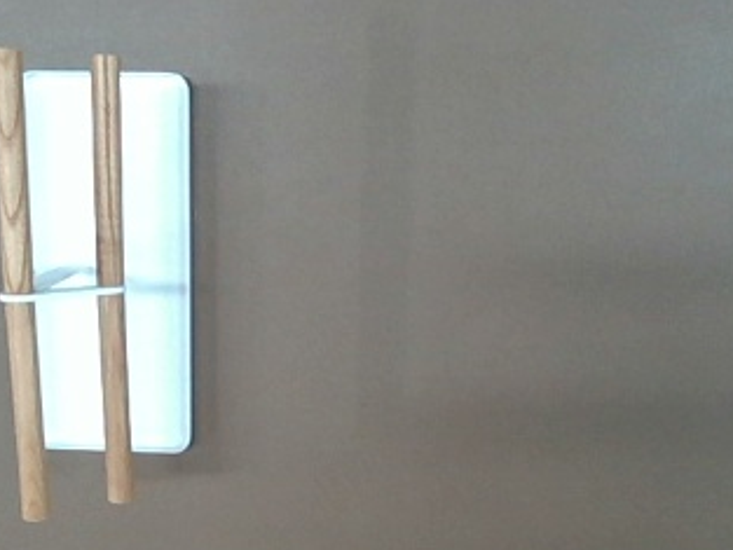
Work out how far point <268, 340> is from the camera's viewpoint. [millimetres]
Answer: 583
Please give distance of point <111, 113> from point <268, 340>. [millimetres]
Answer: 184
I'm wondering how far point <607, 237> is from point <476, 263>. [millimetres]
Answer: 83
